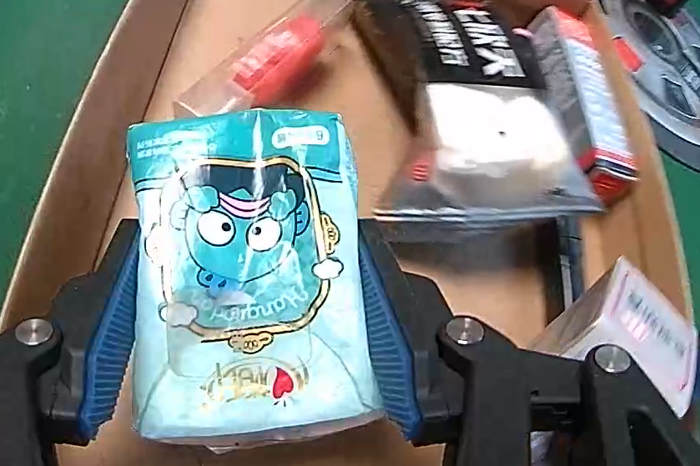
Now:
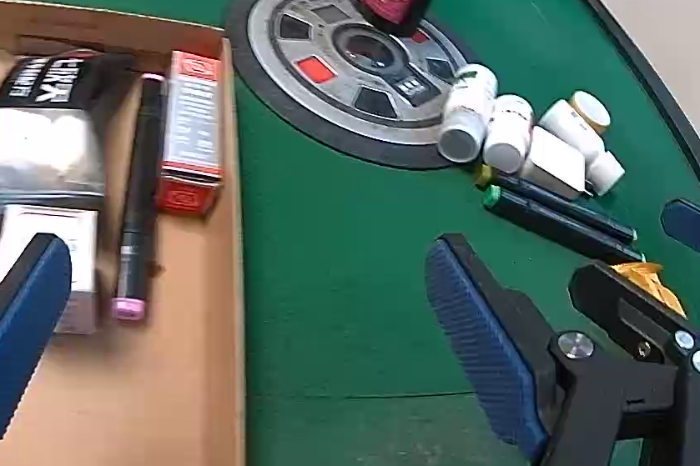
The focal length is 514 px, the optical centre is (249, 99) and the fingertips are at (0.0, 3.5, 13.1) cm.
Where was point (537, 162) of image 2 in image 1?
out of view
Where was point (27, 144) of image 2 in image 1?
[502, 142]
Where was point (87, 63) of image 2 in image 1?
[493, 17]
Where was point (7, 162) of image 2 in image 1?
[472, 167]
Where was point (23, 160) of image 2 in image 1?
[497, 165]
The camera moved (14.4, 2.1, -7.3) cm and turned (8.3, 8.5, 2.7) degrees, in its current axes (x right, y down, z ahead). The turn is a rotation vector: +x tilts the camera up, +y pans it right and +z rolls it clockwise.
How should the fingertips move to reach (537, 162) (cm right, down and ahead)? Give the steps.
In image 1: out of view, so can't triangulate
Depth by eye ≈ 31.1 cm
Right of the camera ≈ 19.7 cm
Down from the camera ≈ 4.4 cm
Offset = (right, down, depth) − fingertips = (19.7, 4.4, 31.1) − (0.0, 3.5, 13.1) = (19.7, 0.9, 18.0) cm
Would the fingertips close on that exact spot? no
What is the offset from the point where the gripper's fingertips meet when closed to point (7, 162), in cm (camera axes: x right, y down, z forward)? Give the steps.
In image 1: (472, 167)
Lens distortion: too large to triangulate
Depth by eye ≈ 19.8 cm
Right of the camera ≈ -10.2 cm
Down from the camera ≈ 2.6 cm
Offset = (right, down, depth) − fingertips = (-10.2, 2.6, 19.8) − (0.0, 3.5, 13.1) = (-10.2, -0.9, 6.7) cm
Would the fingertips close on that exact spot? no
